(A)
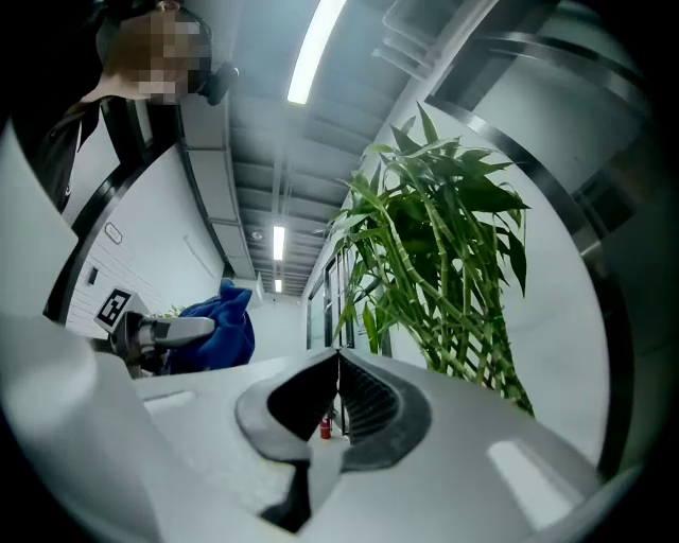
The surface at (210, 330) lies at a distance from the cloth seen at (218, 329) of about 0.01 m.
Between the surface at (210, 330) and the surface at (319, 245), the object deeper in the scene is the surface at (319, 245).
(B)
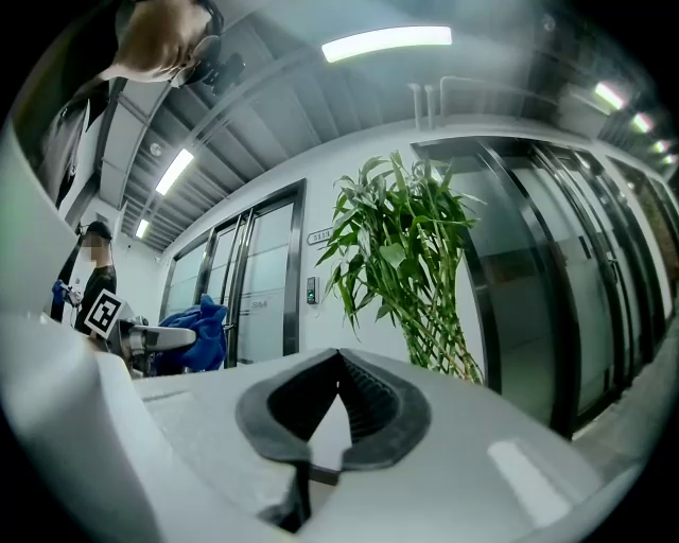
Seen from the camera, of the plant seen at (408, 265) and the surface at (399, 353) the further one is the surface at (399, 353).
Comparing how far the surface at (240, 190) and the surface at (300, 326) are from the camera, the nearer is the surface at (300, 326).
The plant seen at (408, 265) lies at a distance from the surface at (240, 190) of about 2.91 m.
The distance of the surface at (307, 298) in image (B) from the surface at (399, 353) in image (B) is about 0.67 m.
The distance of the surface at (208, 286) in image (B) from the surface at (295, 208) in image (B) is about 1.57 m.
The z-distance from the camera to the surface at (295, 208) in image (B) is 1.48 m.
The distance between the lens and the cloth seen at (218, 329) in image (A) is 0.16 m.
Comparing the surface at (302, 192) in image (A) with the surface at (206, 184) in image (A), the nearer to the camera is the surface at (206, 184) in image (A).
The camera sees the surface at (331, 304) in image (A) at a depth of 2.70 m.
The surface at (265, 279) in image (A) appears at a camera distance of 4.97 m.
